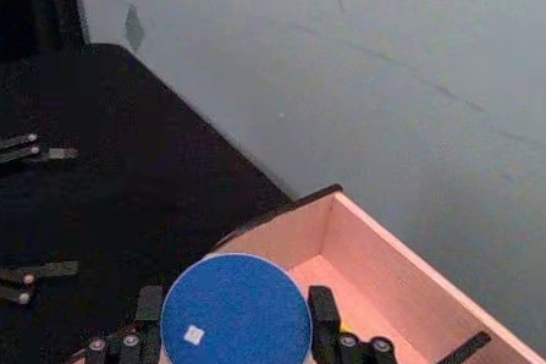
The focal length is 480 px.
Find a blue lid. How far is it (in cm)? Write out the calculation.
Location: (238, 326)
Opposite edges: (160, 327), (310, 327)
Size in the image = 310 − 160 = 150 px
Actual size ≈ 4.7 cm
Distance from the camera = focal length × actual size ÷ size in the image = 480 × 4.7 ÷ 150 = 15.0 cm
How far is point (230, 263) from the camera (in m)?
0.161
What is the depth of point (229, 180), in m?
0.516
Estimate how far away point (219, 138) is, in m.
0.576
